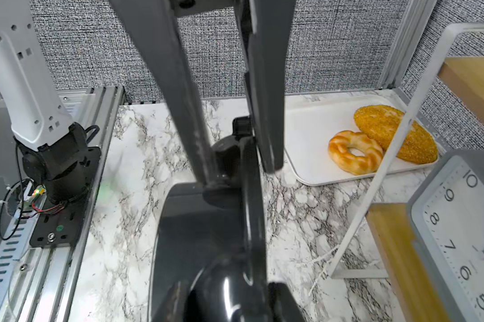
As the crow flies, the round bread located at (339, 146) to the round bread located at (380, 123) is 10.3 centimeters.
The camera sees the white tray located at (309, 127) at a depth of 69.2 centimeters.
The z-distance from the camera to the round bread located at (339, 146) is 60.7 centimeters.
